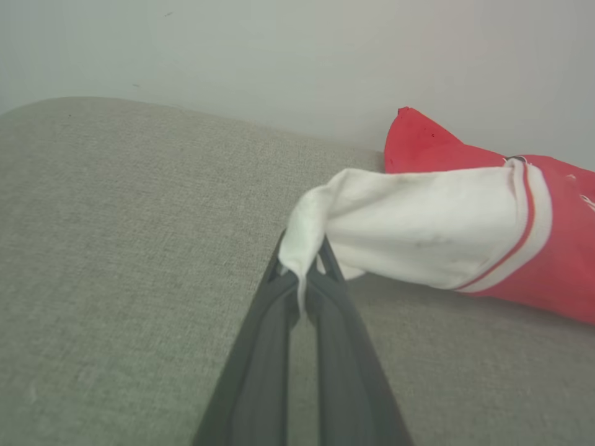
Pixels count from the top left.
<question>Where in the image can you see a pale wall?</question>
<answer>column 228, row 50</answer>
